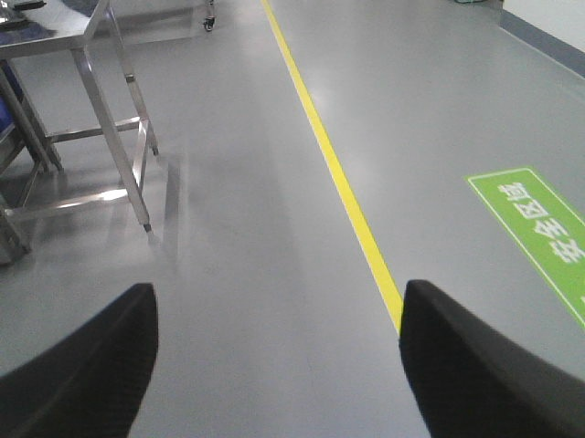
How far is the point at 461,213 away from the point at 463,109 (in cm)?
92.1

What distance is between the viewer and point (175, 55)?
10.470ft

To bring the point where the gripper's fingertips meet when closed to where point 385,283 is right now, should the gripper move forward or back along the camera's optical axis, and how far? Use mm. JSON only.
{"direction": "forward", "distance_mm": 1190}

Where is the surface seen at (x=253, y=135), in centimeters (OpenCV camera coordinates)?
(-14.3, -31.8, 223.2)

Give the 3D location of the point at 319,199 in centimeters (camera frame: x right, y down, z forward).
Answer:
(14.8, -0.1, 180.2)

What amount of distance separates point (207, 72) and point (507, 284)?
2.228m

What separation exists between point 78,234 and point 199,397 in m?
0.904

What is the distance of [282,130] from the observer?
224.5 cm

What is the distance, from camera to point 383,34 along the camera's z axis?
10.212ft

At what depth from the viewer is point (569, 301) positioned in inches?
52.22

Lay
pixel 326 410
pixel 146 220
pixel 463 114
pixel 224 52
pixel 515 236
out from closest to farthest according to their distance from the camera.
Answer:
pixel 326 410, pixel 515 236, pixel 146 220, pixel 463 114, pixel 224 52

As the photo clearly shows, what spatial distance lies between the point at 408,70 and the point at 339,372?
1.946 meters

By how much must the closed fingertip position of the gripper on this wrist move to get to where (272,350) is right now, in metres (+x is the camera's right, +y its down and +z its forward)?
(-0.028, 0.403, 1.173)

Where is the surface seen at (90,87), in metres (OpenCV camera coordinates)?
(-0.577, -0.340, 1.371)

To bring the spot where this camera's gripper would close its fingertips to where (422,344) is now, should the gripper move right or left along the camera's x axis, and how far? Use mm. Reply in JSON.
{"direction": "right", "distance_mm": 32}

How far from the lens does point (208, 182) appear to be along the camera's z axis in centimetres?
196.8

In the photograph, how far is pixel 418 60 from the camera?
8.925ft

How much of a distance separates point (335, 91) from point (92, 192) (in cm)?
136.8

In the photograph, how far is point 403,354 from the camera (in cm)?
11.9

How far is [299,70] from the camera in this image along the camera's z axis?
2787 mm

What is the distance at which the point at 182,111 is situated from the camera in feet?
8.223

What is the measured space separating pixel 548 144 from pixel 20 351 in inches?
79.24

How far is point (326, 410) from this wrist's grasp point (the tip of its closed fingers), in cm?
114.8

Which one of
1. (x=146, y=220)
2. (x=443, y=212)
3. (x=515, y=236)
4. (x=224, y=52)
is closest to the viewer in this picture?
(x=515, y=236)

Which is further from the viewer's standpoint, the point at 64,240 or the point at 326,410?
the point at 64,240

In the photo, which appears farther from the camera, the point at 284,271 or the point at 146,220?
the point at 146,220

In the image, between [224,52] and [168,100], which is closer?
[168,100]
